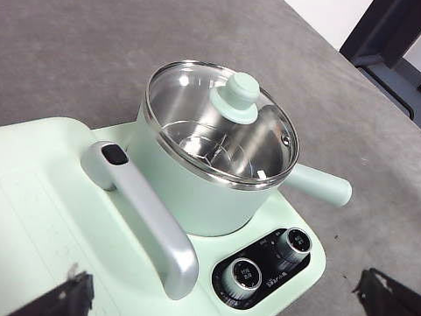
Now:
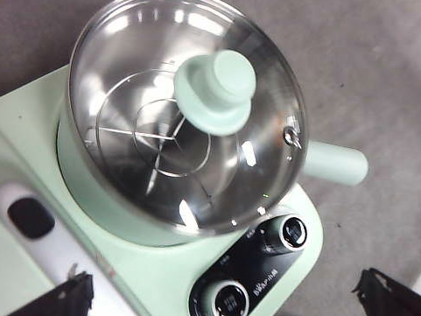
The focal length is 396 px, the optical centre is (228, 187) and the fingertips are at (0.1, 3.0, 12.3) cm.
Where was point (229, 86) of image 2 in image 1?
[243, 83]
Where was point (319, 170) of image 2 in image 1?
[306, 184]
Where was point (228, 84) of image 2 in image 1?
[243, 83]
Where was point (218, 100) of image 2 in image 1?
[237, 95]
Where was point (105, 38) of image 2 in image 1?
[166, 88]
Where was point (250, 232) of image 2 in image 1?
[263, 241]
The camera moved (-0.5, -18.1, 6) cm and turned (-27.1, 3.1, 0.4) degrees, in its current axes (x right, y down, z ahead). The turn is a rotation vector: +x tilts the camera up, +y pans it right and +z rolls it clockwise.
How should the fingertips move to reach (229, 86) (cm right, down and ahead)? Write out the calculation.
Same point in image 1: (243, 83)
Lens distortion: small
Without the rotation = (243, 83) rotated by (27.1, -3.1, -0.4) degrees = (221, -167)
Shift in y = -167 - 86 = -253 px
Pixels from centre = -167 - 187 = -354 px
Depth = (focal length * move down - pixels from centre * move ahead) / shift = (396 * (-18.1) - (-354) * 6) / (-253) = (-7167.6 - (-2124)) / (-253) = -5043.6 / (-253) = 19.9 cm
Right of the camera = (x - centre x) * depth / focal length = (229 - 228) * 19.9 / 396 = 0.1 cm
Down from the camera = (y - centre y) * depth / focal length = (86 - 187) * 19.9 / 396 = -5.1 cm
From the fingertips = (right, down, depth) - fingertips = (0.1, -5.1, 19.9) - (0.1, 3.0, 12.3) = (0.0, -8.1, 7.6) cm
Between the fingers? no
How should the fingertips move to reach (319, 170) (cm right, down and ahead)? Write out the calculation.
Same point in image 1: (306, 184)
Lens distortion: small
Without the rotation = (306, 184) rotated by (27.1, -3.1, -0.4) degrees = (291, -19)
Shift in y = -19 - 170 = -189 px
Pixels from centre = -19 - 187 = -206 px
Depth = (focal length * move down - pixels from centre * move ahead) / shift = (396 * (-18.1) - (-206) * 6) / (-189) = (-7167.6 - (-1236)) / (-189) = -5931.6 / (-189) = 31.4 cm
Right of the camera = (x - centre x) * depth / focal length = (319 - 228) * 31.4 / 396 = 7.2 cm
Down from the camera = (y - centre y) * depth / focal length = (170 - 187) * 31.4 / 396 = -1.3 cm
From the fingertips = (right, down, depth) - fingertips = (7.2, -1.3, 31.4) - (0.1, 3.0, 12.3) = (7.1, -4.3, 19.1) cm
Between the fingers? no
